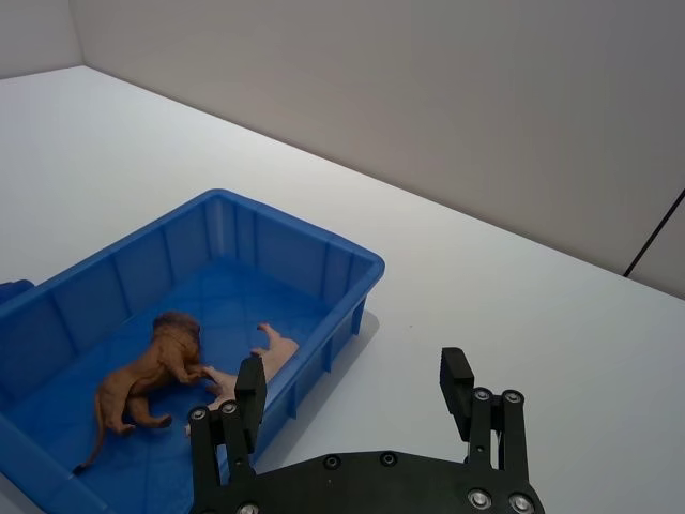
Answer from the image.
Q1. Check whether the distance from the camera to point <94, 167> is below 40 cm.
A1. no

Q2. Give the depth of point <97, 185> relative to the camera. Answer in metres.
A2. 0.507 m

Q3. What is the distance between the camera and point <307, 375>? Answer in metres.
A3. 0.291 m

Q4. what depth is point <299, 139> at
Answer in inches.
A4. 25.1 in

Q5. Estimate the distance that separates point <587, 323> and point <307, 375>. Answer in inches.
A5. 11.1 in

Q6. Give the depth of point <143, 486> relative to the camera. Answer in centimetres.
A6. 25.1 cm

